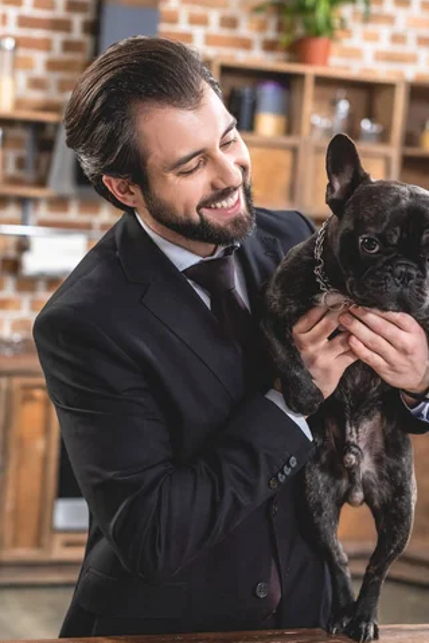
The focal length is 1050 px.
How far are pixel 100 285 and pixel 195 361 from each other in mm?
207

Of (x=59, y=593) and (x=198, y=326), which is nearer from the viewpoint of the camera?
(x=198, y=326)

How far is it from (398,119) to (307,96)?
464 mm

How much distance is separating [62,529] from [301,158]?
199 cm

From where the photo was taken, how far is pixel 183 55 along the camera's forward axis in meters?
1.77

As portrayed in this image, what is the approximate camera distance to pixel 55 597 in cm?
439

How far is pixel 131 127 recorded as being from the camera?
1770mm

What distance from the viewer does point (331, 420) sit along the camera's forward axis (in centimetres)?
188

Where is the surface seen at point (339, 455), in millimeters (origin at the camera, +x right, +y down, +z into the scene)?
(222, 237, 1863)

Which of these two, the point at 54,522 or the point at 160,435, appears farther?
the point at 54,522

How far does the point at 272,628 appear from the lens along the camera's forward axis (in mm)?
1889

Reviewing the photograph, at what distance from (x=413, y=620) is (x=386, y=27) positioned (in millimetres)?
2875

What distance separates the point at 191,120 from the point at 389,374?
53 centimetres

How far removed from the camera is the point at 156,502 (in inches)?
65.6

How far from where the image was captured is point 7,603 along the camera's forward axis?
4.29m

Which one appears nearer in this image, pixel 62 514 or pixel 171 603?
pixel 171 603

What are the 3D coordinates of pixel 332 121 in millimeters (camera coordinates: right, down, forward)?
(570, -962, 5062)

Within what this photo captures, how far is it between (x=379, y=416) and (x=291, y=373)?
230 mm

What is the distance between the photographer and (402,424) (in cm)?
184

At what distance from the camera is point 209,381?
1815 mm

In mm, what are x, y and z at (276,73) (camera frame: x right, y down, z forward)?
(298, -1194, 5065)
